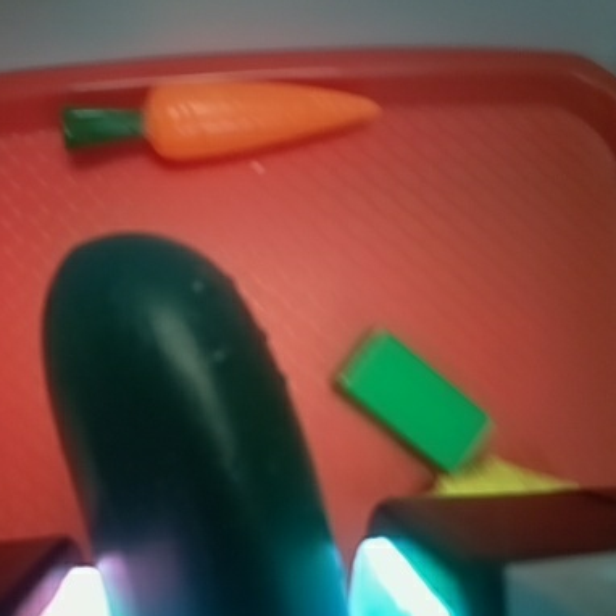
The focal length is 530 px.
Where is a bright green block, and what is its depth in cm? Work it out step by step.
Position in the image: (399, 389)
Edge pixels: (355, 353), (475, 452)
Size in the image = √((475 - 355)² + (452 - 353)²) = 156 px
Physical size ≈ 6.3 cm
Distance from the camera = focal length × physical size / size in the image = 530 × 6.3 / 156 = 21.4 cm
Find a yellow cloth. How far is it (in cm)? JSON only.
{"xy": [489, 476], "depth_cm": 20.8}
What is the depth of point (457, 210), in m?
0.219
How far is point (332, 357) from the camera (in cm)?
21.6
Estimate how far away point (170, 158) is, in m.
0.207
